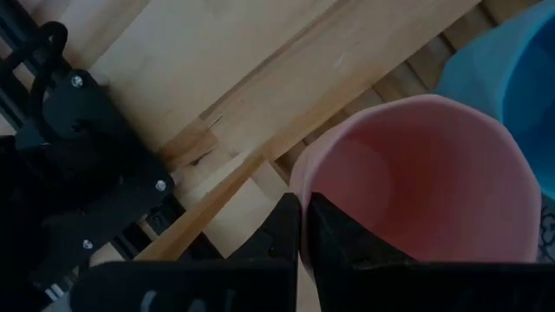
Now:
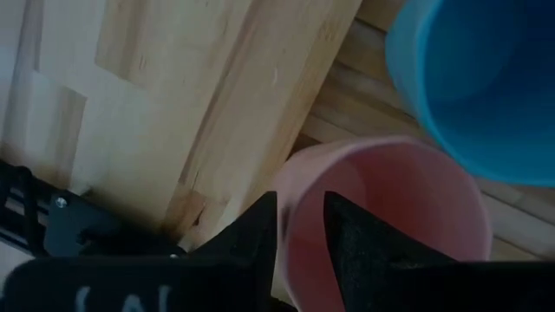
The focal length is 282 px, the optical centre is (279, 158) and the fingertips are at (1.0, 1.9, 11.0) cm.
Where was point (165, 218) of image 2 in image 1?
[166, 145]
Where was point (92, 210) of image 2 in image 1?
[105, 104]
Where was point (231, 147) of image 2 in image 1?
[266, 105]
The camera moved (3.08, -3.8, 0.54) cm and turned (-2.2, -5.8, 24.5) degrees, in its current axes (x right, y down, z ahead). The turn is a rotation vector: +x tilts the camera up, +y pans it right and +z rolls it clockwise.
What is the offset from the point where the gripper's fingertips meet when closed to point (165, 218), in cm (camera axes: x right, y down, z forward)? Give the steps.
Same point in image 1: (166, 145)
Lens distortion: small
With the camera's turn undone = (166, 145) rotated by (2.2, 5.8, -24.5) degrees = (200, 176)
Shift in y = 176 − 218 = -42 px
Pixels from centre = 176 − 158 = 18 px
Depth = (focal length × move down − pixels from centre × move ahead) / shift = (282 × (-3.8) − 18 × 0.54) / (-42) = (-1071.6 − 9.72) / (-42) = -1081.32 / (-42) = 25.7 cm
Right of the camera = (x − centre x) × depth / focal length = (165 − 279) × 25.7 / 282 = -10.4 cm
Down from the camera = (y − centre y) × depth / focal length = (218 − 158) × 25.7 / 282 = 5.5 cm
Offset = (right, down, depth) − fingertips = (-10.4, 5.5, 25.7) − (1.0, 1.9, 11.0) = (-11.4, 3.6, 14.7) cm
If I closed now, would that point be between the fingertips? no
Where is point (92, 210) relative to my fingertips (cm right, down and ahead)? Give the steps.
Same point in image 1: (105, 104)
Lens distortion: small
With the camera's turn undone = (105, 104) rotated by (2.2, 5.8, -24.5) degrees = (133, 164)
Shift in y = 164 − 210 = -46 px
Pixels from centre = 164 − 158 = 6 px
Depth = (focal length × move down − pixels from centre × move ahead) / shift = (282 × (-3.8) − 6 × 0.54) / (-46) = (-1071.6 − 3.24) / (-46) = -1074.84 / (-46) = 23.4 cm
Right of the camera ≈ -15.8 cm
Down from the camera ≈ 4.3 cm
Offset = (right, down, depth) − fingertips = (-15.8, 4.3, 23.4) − (1.0, 1.9, 11.0) = (-16.8, 2.4, 12.4) cm
If I closed now, would that point be between the fingertips? no
